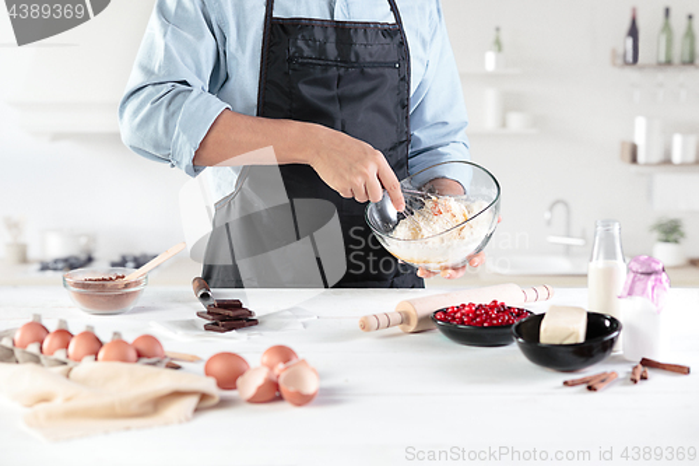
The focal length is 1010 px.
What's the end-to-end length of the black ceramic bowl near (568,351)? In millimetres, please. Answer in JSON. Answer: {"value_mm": 158}
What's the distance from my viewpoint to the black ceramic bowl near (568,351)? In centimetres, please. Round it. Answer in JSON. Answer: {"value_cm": 156}
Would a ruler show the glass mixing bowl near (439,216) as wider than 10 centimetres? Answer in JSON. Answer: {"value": true}
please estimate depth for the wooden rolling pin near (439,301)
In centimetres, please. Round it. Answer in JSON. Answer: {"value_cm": 184}
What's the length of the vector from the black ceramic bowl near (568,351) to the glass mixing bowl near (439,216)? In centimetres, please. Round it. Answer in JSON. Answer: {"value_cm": 40}
